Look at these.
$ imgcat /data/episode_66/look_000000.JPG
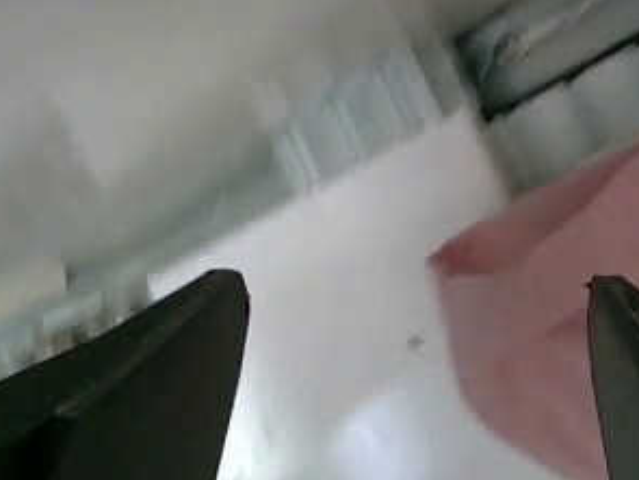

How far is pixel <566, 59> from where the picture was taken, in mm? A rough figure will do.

297

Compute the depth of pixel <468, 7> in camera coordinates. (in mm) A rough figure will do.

314

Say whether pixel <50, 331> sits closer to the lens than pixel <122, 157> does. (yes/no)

no

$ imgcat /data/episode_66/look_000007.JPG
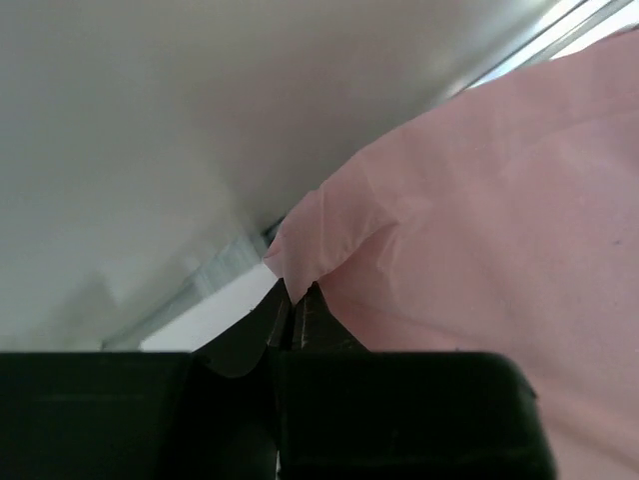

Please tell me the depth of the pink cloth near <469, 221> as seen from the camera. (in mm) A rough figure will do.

246

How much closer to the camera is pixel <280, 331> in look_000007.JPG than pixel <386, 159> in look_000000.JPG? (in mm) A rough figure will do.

237

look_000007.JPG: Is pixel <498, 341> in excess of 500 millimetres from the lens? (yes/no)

no

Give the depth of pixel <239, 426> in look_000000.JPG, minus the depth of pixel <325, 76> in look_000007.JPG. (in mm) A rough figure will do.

169

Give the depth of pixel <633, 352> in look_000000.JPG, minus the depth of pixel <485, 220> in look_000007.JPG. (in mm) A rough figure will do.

-136

